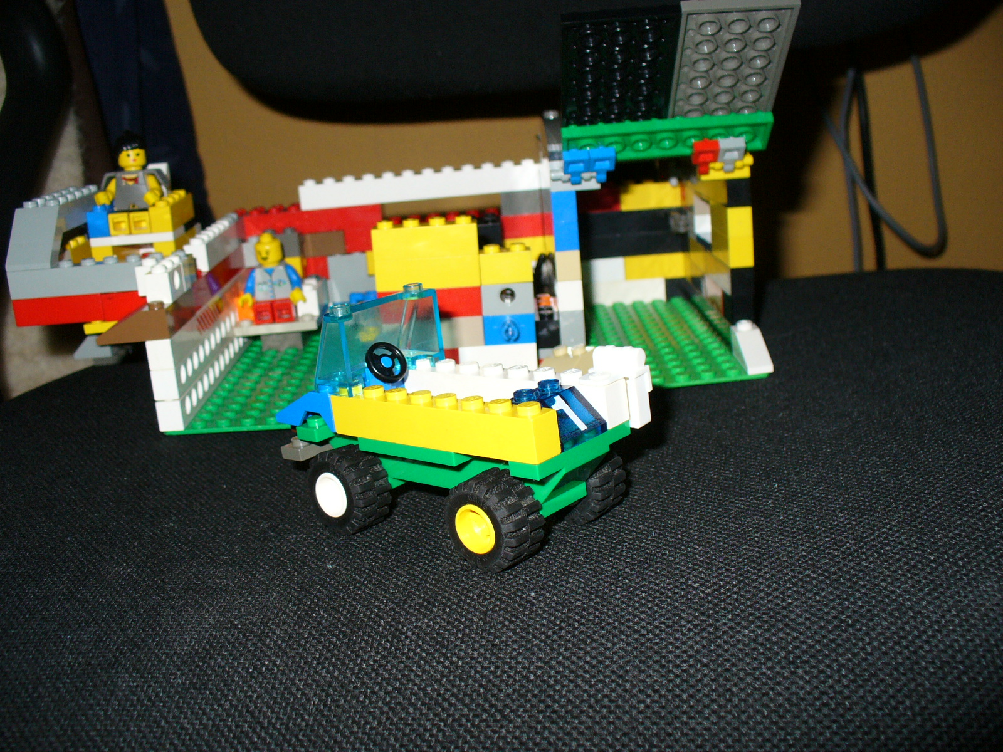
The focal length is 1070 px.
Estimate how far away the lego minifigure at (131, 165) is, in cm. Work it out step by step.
Endpoints: (129, 131), (129, 210)
Physical span ≈ 3.0 cm
Span in pixels = 210 − 131 = 79 px
Depth = focal length × physical span / span in pixels = 1070 × 3.0 / 79 = 40.6 cm
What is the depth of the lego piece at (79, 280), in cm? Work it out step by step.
Endpoints: (8, 284), (135, 275)
Physical span ≈ 4.4 cm
Span in pixels = √((135 − 8)² + (284 − 275)²) = 127 px
Depth = focal length × physical span / span in pixels = 1070 × 4.4 / 127 = 37.1 cm
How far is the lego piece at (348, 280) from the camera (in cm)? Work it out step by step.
Endpoints: (347, 253), (347, 300)
Physical span ≈ 2.0 cm
Span in pixels = 300 − 253 = 47 px
Depth = focal length × physical span / span in pixels = 1070 × 2.0 / 47 = 45.5 cm
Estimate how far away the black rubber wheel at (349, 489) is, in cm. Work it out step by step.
Endpoints: (350, 444), (350, 533)
Physical span ≈ 2.2 cm
Span in pixels = 533 − 444 = 89 px
Depth = focal length × physical span / span in pixels = 1070 × 2.2 / 89 = 26.4 cm
